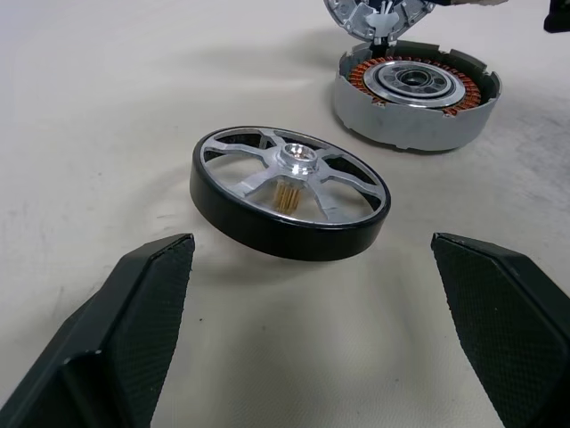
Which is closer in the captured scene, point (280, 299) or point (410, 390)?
point (410, 390)

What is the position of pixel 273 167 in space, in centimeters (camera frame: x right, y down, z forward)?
(-0.4, -1.9, 13.8)

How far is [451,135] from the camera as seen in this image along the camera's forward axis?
18.5cm

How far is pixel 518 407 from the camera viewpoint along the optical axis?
66mm

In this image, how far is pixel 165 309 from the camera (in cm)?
7.7

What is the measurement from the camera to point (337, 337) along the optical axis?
122 mm

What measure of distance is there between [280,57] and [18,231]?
0.21 meters

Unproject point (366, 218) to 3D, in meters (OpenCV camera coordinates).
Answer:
(0.029, 0.001, 0.126)

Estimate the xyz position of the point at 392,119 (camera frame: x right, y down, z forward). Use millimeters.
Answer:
(56, -51, 184)

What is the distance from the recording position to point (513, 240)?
0.508ft

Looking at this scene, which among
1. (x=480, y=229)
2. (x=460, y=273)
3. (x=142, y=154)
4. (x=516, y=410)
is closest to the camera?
(x=516, y=410)

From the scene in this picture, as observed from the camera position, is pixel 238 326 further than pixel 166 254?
Yes

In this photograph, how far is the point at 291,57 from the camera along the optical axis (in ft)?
0.90

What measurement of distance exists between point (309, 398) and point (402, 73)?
0.19 m

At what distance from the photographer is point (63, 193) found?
0.17 m

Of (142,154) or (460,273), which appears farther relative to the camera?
(142,154)

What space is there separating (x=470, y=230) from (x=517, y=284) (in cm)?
9.9

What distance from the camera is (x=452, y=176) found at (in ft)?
0.60

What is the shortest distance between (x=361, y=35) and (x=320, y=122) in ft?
0.22

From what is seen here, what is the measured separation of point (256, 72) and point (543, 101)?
0.20 meters

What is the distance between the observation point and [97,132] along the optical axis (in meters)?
0.20

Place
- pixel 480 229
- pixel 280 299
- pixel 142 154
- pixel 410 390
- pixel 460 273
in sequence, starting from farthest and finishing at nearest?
pixel 142 154 → pixel 480 229 → pixel 280 299 → pixel 410 390 → pixel 460 273

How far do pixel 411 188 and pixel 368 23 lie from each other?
12.0 cm
